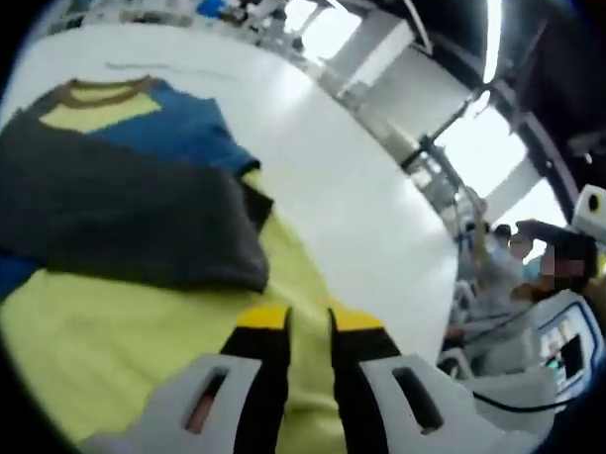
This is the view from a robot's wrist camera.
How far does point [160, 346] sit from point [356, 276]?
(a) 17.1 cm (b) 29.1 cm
(a) 17.1 cm
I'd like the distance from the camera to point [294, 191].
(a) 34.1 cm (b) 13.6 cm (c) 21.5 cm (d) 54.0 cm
(c) 21.5 cm
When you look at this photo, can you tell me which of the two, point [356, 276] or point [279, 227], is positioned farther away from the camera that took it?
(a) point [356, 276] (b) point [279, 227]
(a) point [356, 276]
